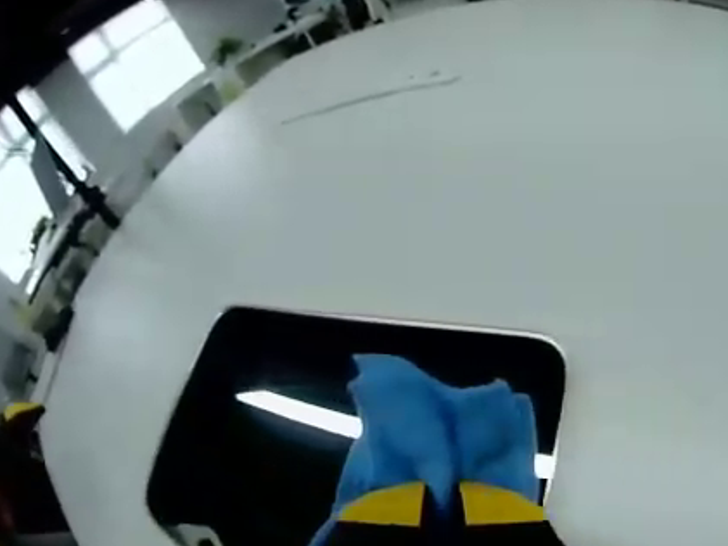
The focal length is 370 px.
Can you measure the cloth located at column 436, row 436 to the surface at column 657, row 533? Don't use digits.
Four inches.
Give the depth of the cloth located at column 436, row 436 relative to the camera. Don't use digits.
Four inches.
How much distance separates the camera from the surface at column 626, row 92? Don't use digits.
Nine inches.
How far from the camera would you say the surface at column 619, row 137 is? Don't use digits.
Eight inches.
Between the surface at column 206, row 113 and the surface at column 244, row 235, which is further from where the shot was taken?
The surface at column 206, row 113.
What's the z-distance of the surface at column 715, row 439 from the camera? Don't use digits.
Three inches.
